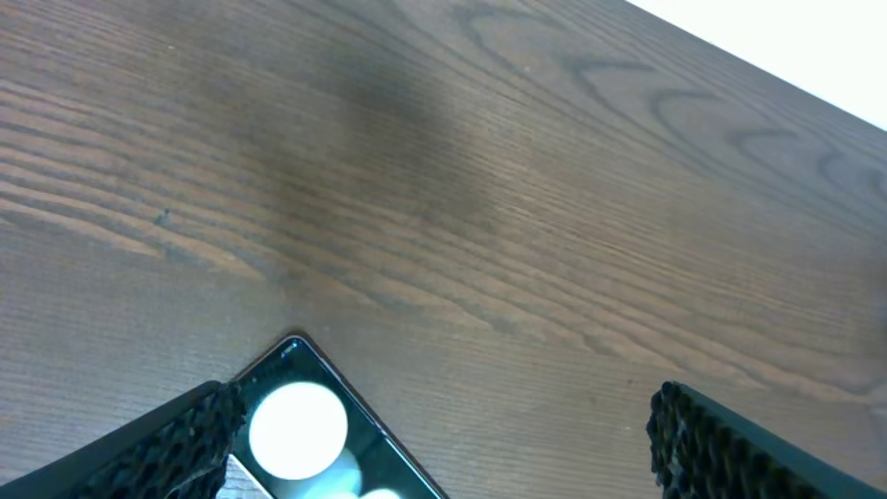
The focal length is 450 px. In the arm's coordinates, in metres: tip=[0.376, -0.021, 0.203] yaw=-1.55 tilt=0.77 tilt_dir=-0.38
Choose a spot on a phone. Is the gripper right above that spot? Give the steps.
Phone: at (319, 451)
Going straight down, the gripper lands at: (329, 376)
Error right in the image ≈ -0.003 m
Error up in the image ≈ -0.044 m
Image right, in the arm's axes = (cos(yaw), sin(yaw)) = (cos(-1.55), sin(-1.55)) = (0.021, -1.000)
Image up, in the arm's axes = (-sin(yaw), cos(yaw)) = (1.000, 0.021)
Move = error right * image right + error up * image up = -0.003 * (0.021, -1.000) + (-0.044) * (1.000, 0.021) = (-0.044, 0.002) m
Target = tip + move = (0.376, -0.021) + (-0.044, 0.002) = (0.332, -0.019) m
Length of the move = sqrt((-0.044)^2 + 0.002^2) = 0.044 m
Lined up (within 0.02 m)? 0.044 >= 0.02, so no
